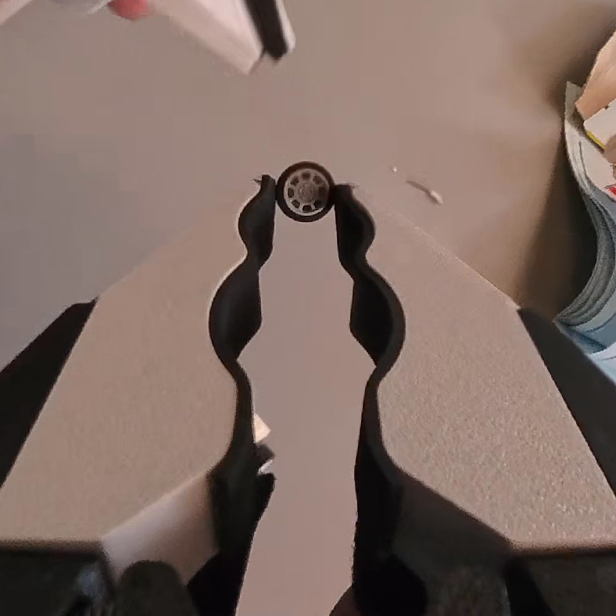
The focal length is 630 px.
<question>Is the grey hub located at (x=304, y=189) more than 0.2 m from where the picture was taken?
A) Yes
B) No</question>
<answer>B</answer>
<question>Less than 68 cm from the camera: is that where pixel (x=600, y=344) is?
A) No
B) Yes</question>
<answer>B</answer>
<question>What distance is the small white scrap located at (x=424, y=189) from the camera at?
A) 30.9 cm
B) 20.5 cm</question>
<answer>A</answer>
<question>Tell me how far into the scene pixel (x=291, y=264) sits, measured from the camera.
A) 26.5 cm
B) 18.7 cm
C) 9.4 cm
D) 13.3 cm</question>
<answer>A</answer>
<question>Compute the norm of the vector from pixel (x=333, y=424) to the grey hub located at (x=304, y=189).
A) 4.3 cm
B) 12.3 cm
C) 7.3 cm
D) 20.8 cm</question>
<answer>B</answer>
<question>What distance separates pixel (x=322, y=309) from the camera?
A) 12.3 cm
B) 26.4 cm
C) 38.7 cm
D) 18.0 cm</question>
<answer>B</answer>
